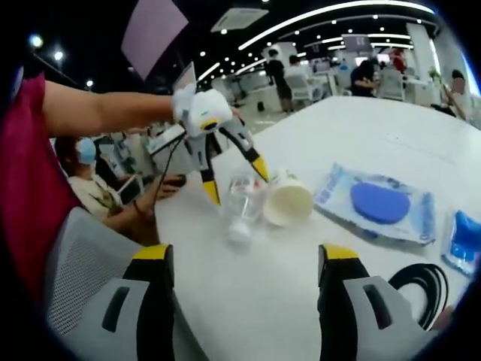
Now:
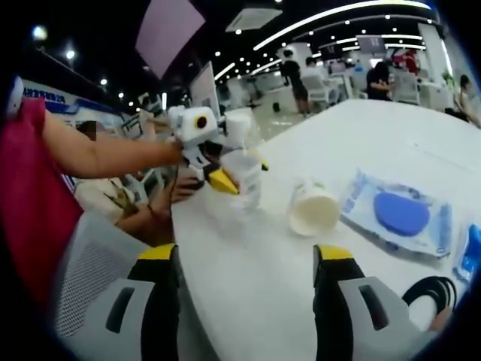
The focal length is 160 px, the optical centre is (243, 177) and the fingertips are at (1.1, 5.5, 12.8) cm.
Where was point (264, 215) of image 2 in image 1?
[244, 207]
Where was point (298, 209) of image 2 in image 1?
[272, 199]
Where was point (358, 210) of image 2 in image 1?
[335, 200]
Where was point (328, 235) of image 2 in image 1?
[303, 224]
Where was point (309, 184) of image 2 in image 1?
[282, 175]
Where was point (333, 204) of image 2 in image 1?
[306, 193]
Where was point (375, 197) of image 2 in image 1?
[352, 187]
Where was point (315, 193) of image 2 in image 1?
[288, 183]
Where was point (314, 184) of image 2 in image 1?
[289, 175]
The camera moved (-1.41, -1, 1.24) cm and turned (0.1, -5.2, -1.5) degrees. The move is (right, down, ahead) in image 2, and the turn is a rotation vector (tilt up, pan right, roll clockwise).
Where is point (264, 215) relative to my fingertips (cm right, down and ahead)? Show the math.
Same point in image 1: (244, 207)
Lens distortion: small
Without the rotation = (244, 207) rotated by (-0.1, 5.2, 1.5) degrees = (258, 208)
Parallax in y = 208 - 215 = -7 px, too small to triangulate
Estimated depth: about 28.5 cm
Right of the camera: about 3.8 cm
Down from the camera: about 7.0 cm
Offset = (right, down, depth) - fingertips = (3.8, 7.0, 28.5) - (1.1, 5.5, 12.8) = (2.7, 1.5, 15.7) cm
Between the fingers? no
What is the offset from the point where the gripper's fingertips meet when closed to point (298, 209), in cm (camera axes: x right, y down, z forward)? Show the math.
Same point in image 1: (272, 199)
Lens distortion: too large to triangulate
Estimated depth: about 19.5 cm
Right of the camera: about 7.1 cm
Down from the camera: about 4.1 cm
Offset = (right, down, depth) - fingertips = (7.1, 4.1, 19.5) - (1.1, 5.5, 12.8) = (6.0, -1.4, 6.7) cm
Between the fingers? no
